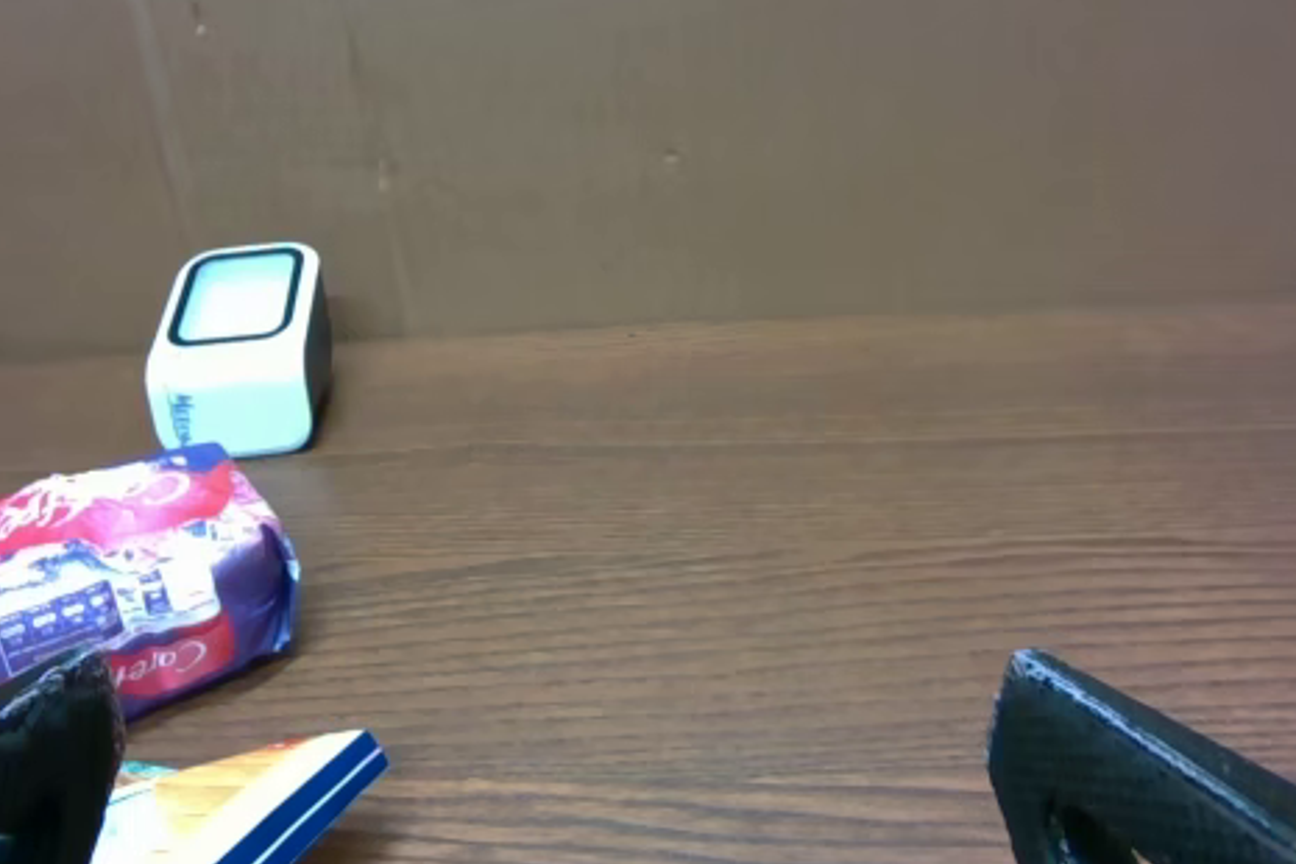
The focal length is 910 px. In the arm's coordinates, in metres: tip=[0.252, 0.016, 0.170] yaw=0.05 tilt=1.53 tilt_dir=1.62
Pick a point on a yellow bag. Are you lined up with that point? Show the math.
Yellow bag: at (238, 804)
Spot straight below the gripper: below the image
Error right in the image ~ -0.093 m
Error up in the image ~ 0.090 m
Image right, in the arm's axes = (cos(yaw), sin(yaw)) = (cos(0.05), sin(0.05)) = (0.999, 0.050)
Image up, in the arm's axes = (-sin(yaw), cos(yaw)) = (-0.050, 0.999)
Move = error right * image right + error up * image up = -0.093 * (0.999, 0.050) + 0.090 * (-0.050, 0.999) = (-0.097, 0.085) m
New position = tip + move = (0.252, 0.016) + (-0.097, 0.085) = (0.155, 0.101) m
Distance to move = sqrt((-0.097)**2 + 0.085**2) = 0.129 m
Lined up (within 0.02 m)? 0.129 >= 0.02, so no
